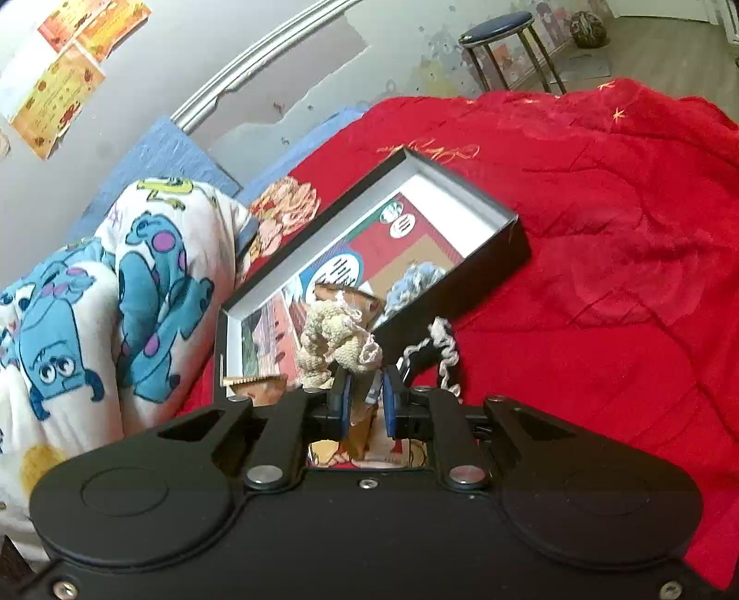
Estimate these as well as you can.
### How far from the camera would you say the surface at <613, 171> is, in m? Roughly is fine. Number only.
0.23

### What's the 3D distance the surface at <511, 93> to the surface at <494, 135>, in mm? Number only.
135

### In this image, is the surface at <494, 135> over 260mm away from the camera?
Yes.

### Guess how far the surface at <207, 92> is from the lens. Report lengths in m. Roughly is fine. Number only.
0.94

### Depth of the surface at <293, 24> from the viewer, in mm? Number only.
932

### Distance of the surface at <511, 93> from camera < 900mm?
Yes.

